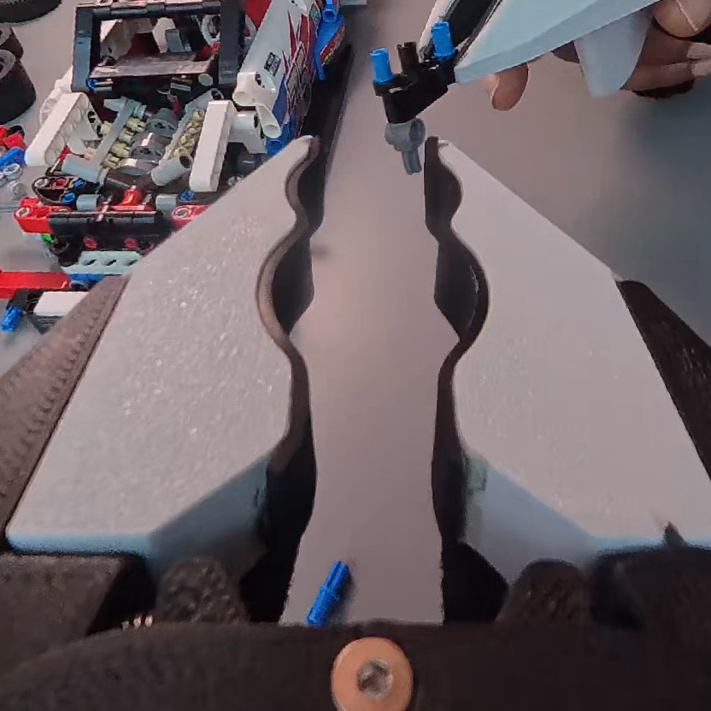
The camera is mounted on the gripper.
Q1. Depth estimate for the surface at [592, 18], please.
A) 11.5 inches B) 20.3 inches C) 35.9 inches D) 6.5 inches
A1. D

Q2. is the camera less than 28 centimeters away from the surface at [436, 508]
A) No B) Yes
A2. B

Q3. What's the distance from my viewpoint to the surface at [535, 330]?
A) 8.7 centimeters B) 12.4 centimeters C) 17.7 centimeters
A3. A

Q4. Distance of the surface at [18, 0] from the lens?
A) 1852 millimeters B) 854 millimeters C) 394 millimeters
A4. C

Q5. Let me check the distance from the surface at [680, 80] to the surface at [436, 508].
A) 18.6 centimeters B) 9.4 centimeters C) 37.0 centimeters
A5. A

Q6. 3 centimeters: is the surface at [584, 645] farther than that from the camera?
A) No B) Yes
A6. B

